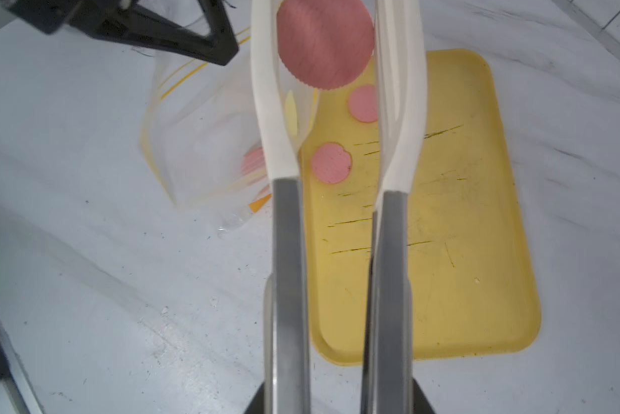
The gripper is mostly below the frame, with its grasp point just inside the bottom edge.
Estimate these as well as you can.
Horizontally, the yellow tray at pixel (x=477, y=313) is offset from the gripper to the right.
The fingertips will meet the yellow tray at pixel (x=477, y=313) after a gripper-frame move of 13.4 centimeters right, 14.7 centimeters down and 18.7 centimeters forward.
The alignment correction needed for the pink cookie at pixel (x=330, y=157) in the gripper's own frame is 1.2 centimeters left and 3.3 centimeters down.
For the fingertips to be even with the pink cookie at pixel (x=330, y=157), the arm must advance 28.7 centimeters.
